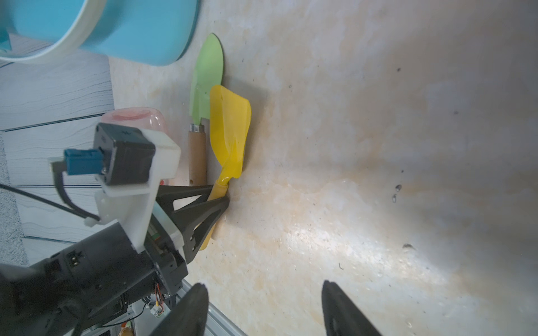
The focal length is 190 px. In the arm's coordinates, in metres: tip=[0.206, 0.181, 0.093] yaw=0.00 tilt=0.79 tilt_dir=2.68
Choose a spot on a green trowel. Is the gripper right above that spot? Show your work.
Green trowel: pixel (210, 62)
Where the gripper would land: (332, 234)
Offset right in the image ≈ -0.153 m
Offset up in the image ≈ 0.160 m
Image right, in the arm's axes = (cos(yaw), sin(yaw)) = (cos(0.00), sin(0.00)) = (1.000, 0.000)
Image up, in the arm's axes = (-sin(yaw), cos(yaw)) = (0.000, 1.000)
Move = offset right × image right + offset up × image up = -0.153 × (1.000, 0.000) + 0.160 × (0.000, 1.000) = (-0.153, 0.160) m
New position = tip + move = (0.206, 0.181) + (-0.153, 0.160) = (0.053, 0.341) m
Length of the move = √((-0.153)² + 0.160²) = 0.221 m
Lined up (within 0.02 m)? 0.221 ≥ 0.02, so no
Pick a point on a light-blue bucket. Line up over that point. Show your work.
Light-blue bucket: pixel (139, 30)
Where the gripper would land: (332, 234)
Offset right in the image ≈ -0.192 m
Offset up in the image ≈ 0.182 m
Image right, in the arm's axes = (cos(yaw), sin(yaw)) = (cos(0.00), sin(0.00)) = (1.000, 0.000)
Image up, in the arm's axes = (-sin(yaw), cos(yaw)) = (0.000, 1.000)
Move = offset right × image right + offset up × image up = -0.192 × (1.000, 0.000) + 0.182 × (0.000, 1.000) = (-0.192, 0.182) m
New position = tip + move = (0.206, 0.181) + (-0.192, 0.182) = (0.014, 0.363) m
Length of the move = √((-0.192)² + 0.182²) = 0.265 m
Already lined up (within 0.02 m)? 0.265 ≥ 0.02, so no
